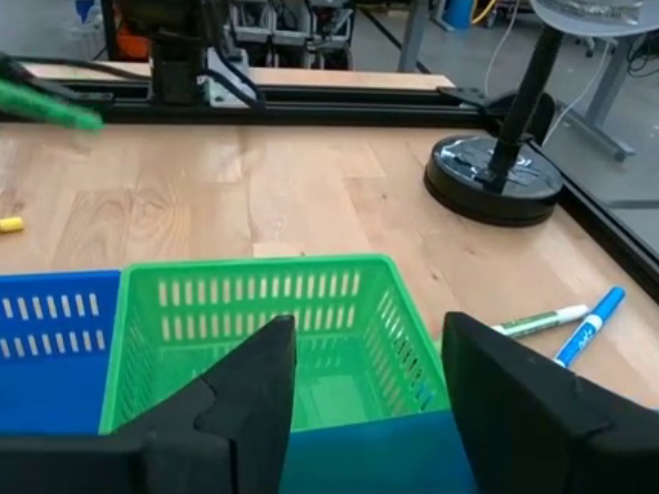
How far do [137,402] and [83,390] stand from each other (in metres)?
0.05

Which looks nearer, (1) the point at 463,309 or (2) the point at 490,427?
(2) the point at 490,427

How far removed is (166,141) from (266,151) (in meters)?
0.10

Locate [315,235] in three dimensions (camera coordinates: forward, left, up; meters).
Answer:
(0.400, 0.011, 0.009)

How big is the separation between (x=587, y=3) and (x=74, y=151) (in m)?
0.44

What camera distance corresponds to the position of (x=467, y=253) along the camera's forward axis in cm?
40.2

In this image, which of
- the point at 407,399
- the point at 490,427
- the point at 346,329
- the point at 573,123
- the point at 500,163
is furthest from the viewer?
the point at 573,123

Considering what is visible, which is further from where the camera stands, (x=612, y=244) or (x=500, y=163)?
(x=500, y=163)

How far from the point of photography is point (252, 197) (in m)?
0.43

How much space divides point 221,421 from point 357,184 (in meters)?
0.42

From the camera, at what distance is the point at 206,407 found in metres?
0.06

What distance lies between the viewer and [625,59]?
2520 mm

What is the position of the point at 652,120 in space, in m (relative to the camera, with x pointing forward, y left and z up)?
(3.076, -1.979, 0.779)

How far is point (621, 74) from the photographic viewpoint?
8.481ft

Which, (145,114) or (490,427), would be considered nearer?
(490,427)

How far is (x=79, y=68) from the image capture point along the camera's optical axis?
0.62 meters

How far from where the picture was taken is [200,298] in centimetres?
28.0

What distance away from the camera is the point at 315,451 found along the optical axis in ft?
0.65

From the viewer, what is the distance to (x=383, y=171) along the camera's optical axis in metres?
0.49

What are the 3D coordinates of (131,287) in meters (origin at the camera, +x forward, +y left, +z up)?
(0.253, 0.102, -0.021)

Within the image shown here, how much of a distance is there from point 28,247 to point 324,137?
1.010 feet

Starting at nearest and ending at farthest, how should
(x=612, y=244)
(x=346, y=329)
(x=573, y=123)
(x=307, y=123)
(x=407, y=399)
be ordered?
(x=407, y=399), (x=346, y=329), (x=612, y=244), (x=307, y=123), (x=573, y=123)

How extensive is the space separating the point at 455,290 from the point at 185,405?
320 mm
